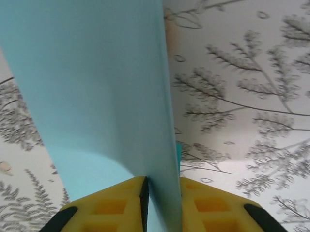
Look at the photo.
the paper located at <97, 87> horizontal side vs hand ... left
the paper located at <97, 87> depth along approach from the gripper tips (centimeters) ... 2.6
